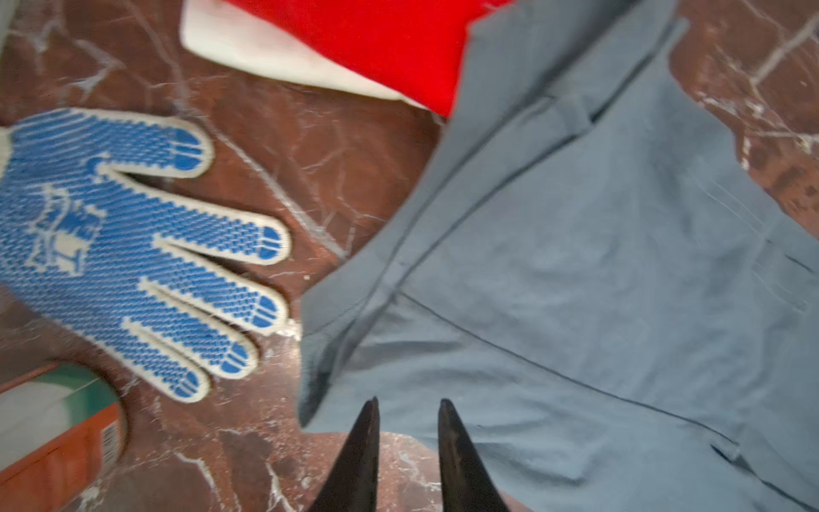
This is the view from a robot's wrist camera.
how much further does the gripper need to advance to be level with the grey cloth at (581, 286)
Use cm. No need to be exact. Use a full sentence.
The forward offset of the grey cloth at (581, 286) from the gripper's fingertips along the gripper's axis is 10 centimetres.
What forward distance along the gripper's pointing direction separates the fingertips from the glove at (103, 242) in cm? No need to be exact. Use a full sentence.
In the gripper's forward direction, the gap from the tips to the glove at (103, 242) measures 10 centimetres.
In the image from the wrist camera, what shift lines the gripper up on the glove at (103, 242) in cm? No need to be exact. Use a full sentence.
Centering the claw on the glove at (103, 242) means moving it 18 centimetres left and 2 centimetres up.
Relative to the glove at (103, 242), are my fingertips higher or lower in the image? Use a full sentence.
The fingertips are lower in the image.
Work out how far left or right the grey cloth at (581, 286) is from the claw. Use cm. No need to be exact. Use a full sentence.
The side-to-side move that centers the gripper on the grey cloth at (581, 286) is 11 centimetres right.
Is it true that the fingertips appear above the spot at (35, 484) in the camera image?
Yes.
